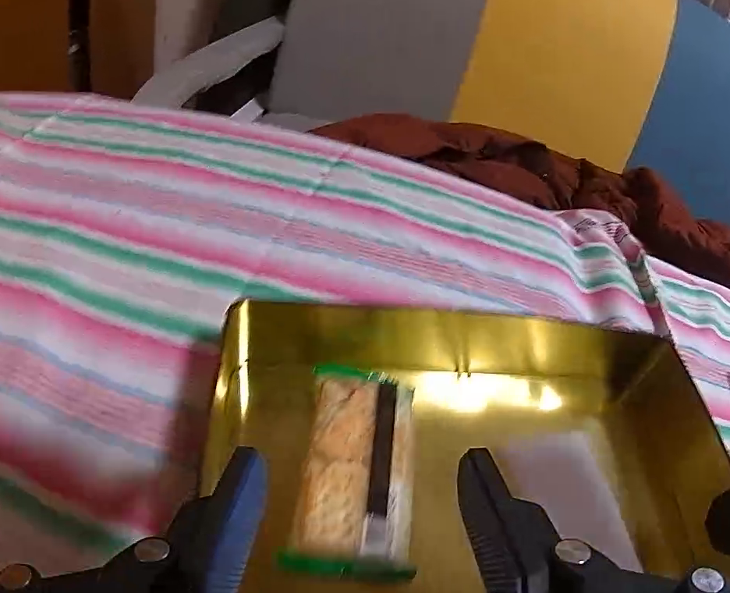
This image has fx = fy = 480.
Point to a grey-yellow-blue chair, then give the depth in cm.
(528, 19), 77.3 cm
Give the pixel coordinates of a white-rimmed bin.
I can't spot any white-rimmed bin.
From where this photo was taken, how far away is the cloth @ (60, 269)? Answer in a sentence.
It's 28.3 cm away.
